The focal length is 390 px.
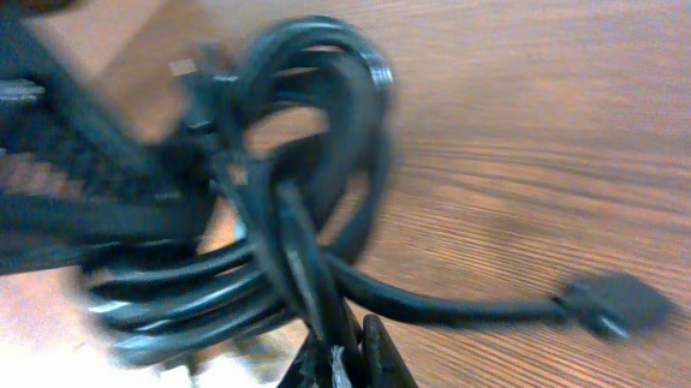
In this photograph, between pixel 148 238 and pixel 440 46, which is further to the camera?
pixel 440 46

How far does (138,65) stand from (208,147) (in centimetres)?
64.0

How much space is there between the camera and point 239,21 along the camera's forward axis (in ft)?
1.785

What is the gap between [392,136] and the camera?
267 mm

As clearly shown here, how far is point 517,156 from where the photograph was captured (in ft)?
0.688

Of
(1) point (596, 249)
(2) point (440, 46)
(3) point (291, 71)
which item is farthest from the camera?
(2) point (440, 46)

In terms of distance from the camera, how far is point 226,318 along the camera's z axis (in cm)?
10.9

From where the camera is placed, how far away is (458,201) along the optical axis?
0.697 ft

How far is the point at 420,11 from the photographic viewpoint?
13.24 inches

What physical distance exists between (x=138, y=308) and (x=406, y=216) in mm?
148

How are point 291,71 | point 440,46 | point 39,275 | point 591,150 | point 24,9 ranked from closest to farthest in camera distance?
1. point 24,9
2. point 291,71
3. point 591,150
4. point 440,46
5. point 39,275

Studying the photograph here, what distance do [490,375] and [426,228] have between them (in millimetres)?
80

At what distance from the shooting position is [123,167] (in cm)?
12.3

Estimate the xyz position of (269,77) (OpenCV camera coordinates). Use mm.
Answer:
(-27, -42, 142)

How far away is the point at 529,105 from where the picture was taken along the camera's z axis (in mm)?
225

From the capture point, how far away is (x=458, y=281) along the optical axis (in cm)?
18.8

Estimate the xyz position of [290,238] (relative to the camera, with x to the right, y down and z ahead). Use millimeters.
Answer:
(-14, 11, 98)

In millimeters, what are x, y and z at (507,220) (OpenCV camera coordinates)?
(81, 13, 193)

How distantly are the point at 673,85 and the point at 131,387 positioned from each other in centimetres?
35.9

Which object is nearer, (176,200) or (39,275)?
(176,200)

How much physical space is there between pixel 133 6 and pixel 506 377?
0.878 meters

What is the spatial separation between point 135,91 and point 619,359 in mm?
655

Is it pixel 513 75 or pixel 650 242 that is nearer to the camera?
pixel 650 242
